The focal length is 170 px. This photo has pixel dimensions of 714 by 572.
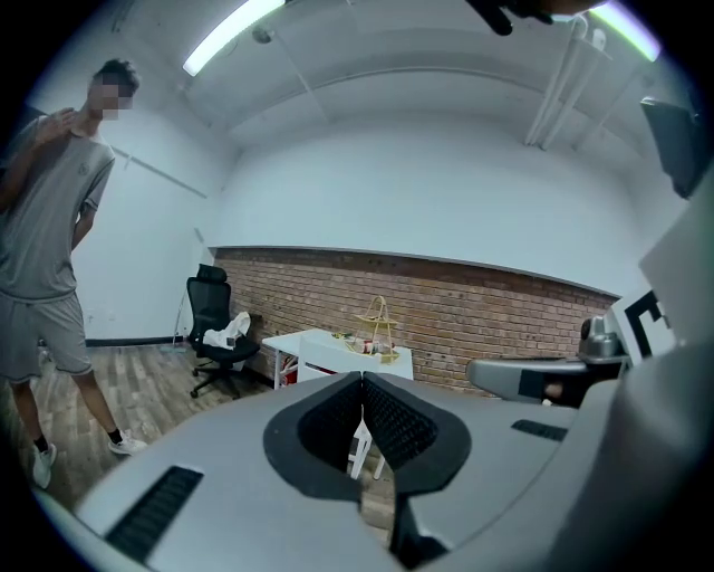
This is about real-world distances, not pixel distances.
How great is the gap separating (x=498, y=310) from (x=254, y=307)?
218.6cm

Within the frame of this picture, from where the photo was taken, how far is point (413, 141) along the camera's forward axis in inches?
46.43

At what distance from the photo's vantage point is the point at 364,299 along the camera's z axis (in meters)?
1.297

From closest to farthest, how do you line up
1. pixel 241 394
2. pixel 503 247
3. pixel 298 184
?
pixel 503 247
pixel 241 394
pixel 298 184

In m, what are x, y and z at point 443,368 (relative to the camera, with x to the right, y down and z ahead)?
(0.599, 0.567, 1.078)

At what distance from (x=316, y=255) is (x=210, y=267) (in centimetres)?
109.0

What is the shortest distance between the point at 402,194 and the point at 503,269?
912 mm

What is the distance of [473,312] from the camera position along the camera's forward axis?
41.88 inches

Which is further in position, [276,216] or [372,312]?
[276,216]

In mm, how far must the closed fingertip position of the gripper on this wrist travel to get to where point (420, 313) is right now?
1149

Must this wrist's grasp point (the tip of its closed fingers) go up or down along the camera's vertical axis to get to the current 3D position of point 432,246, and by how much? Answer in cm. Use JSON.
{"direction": "up", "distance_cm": 34.5}

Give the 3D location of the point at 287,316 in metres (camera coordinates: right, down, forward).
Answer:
(-0.672, 0.253, 1.477)

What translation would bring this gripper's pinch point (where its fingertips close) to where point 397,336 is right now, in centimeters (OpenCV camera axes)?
(26.8, 29.5, 108.6)

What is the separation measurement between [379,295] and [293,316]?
0.797 m

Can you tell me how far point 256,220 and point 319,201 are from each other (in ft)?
2.606

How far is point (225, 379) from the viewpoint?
121.3cm

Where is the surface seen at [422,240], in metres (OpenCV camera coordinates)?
(0.426, -0.334, 1.094)

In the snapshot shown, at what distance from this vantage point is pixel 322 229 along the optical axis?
1.321m

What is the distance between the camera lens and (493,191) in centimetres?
97.1

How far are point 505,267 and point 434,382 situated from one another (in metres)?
0.949

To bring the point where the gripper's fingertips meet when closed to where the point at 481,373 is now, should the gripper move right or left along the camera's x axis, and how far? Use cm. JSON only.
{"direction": "right", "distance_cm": 8.6}

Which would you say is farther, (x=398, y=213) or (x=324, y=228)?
(x=324, y=228)

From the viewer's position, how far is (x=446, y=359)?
3.544 ft

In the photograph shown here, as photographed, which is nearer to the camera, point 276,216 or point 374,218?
point 374,218

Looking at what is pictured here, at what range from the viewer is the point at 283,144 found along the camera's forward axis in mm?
1640

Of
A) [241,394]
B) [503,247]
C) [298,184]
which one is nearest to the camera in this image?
[503,247]

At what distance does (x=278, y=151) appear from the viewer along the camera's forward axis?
65.03 inches
